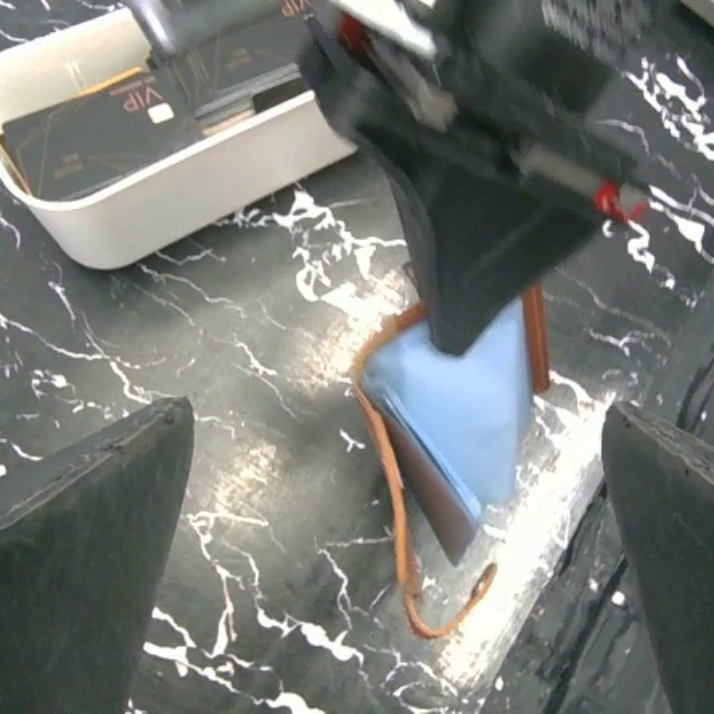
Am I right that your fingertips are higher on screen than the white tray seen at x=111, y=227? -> No
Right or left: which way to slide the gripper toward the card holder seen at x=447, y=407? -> Right
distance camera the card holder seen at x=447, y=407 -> 27.6 centimeters
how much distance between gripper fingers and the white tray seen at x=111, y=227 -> 27.1 centimeters
